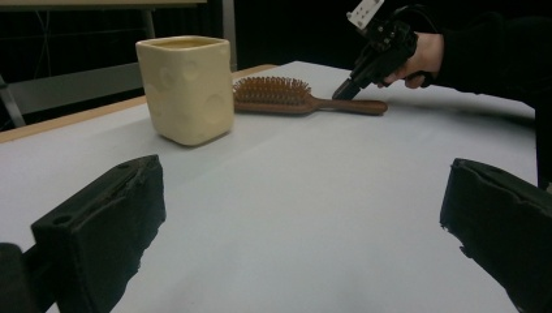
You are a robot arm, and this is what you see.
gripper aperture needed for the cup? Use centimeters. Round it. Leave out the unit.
10

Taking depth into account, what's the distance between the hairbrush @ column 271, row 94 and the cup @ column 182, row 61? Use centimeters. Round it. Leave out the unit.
15

